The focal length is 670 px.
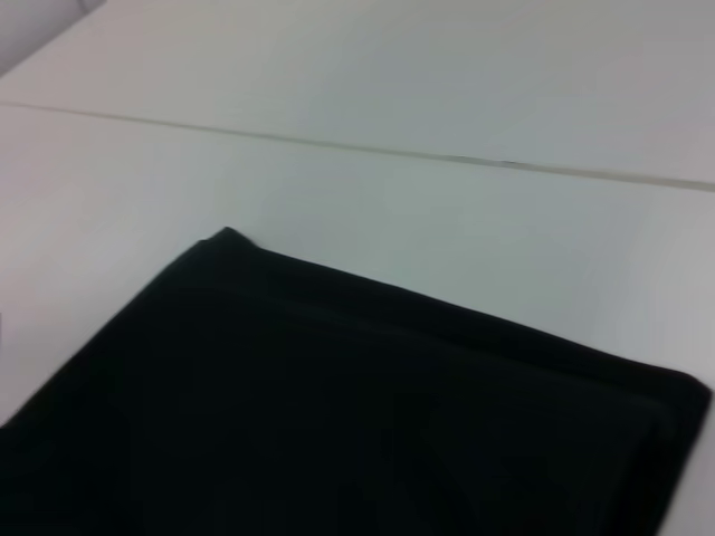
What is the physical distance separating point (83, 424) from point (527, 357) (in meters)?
0.197

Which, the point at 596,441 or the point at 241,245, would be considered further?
the point at 241,245

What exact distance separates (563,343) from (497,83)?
0.218 meters

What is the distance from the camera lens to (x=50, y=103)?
0.615m

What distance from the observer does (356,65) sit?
1.643 feet

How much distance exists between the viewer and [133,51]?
648mm

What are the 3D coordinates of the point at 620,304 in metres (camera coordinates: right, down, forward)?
(0.105, 0.014, 0.279)

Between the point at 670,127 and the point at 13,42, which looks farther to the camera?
the point at 13,42

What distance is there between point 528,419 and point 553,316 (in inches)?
2.20

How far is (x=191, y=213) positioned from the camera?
0.418m

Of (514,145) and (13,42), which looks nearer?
(514,145)

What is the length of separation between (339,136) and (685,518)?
0.300m

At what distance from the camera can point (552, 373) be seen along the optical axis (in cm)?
25.6

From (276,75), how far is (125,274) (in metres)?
0.216

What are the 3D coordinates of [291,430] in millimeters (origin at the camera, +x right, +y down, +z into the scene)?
(-29, 64, 271)

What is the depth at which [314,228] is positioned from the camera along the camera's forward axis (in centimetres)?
37.3

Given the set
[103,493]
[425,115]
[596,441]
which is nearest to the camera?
[596,441]

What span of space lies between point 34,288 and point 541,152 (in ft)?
0.995

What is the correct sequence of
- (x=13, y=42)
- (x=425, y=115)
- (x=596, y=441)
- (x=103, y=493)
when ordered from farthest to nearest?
(x=13, y=42) > (x=425, y=115) > (x=103, y=493) > (x=596, y=441)

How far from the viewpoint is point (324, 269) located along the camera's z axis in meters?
0.339

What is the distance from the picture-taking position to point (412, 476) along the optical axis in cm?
24.1

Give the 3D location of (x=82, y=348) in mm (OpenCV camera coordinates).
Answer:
(-143, 40, 345)

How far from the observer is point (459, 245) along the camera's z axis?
331mm
